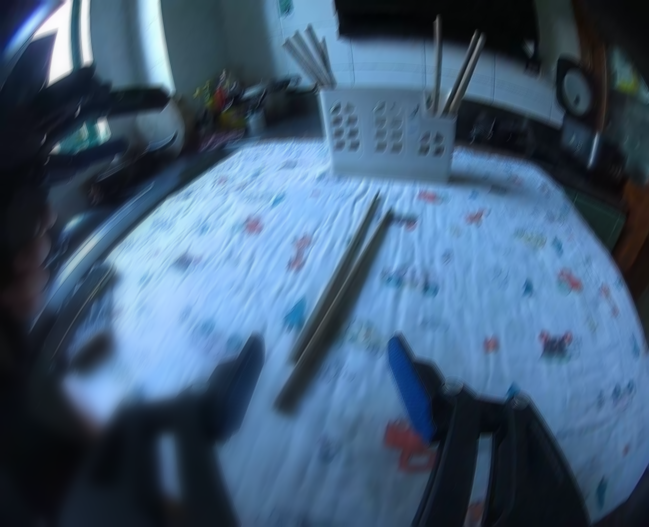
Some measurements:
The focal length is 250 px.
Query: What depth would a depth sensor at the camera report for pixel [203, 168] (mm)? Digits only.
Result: 715
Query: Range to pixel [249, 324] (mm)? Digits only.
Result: 189
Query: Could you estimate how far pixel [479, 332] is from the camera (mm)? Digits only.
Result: 157
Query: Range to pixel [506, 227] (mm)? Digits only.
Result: 238
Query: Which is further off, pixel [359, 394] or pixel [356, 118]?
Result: pixel [356, 118]
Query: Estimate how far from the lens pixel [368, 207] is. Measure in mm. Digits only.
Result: 277
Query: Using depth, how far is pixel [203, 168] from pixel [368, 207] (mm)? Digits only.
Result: 689
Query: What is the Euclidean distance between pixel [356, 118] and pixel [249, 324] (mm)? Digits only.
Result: 294
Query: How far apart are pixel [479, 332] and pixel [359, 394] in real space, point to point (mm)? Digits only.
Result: 100
